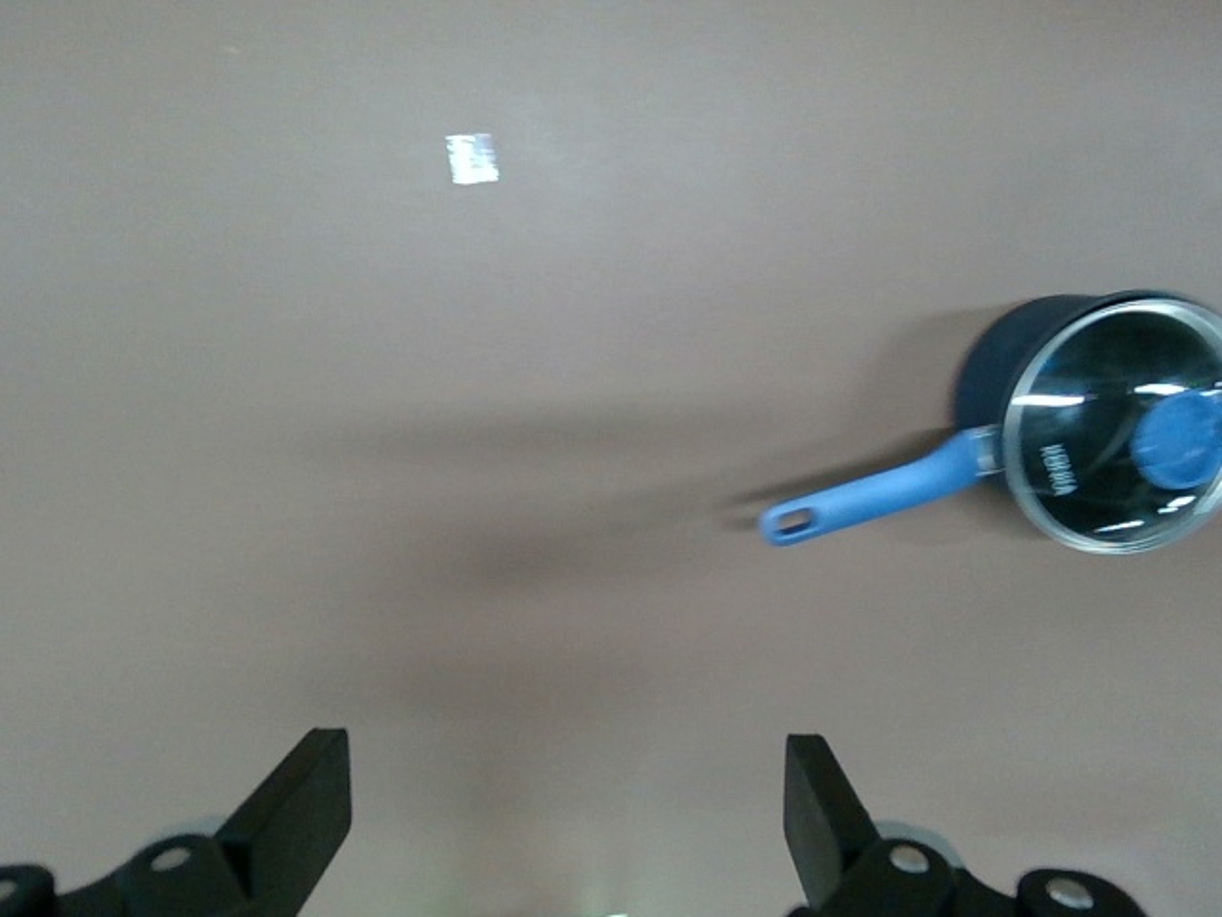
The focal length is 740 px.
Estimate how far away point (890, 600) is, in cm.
60.5
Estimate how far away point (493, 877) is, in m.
0.65
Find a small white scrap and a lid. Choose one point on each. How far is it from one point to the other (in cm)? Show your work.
Small white scrap: pixel (472, 153), depth ≈ 49.5 cm
Lid: pixel (1114, 415), depth ≈ 49.5 cm
Difference in the image plane ≈ 46.7 cm
Depth difference = 49.5 - 49.5 = 0.0 cm
Straight-line distance = √(difference in the image plane² + depth difference²) = √(46.7² + 0.0²) = 46.7 cm
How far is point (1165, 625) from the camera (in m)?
0.63
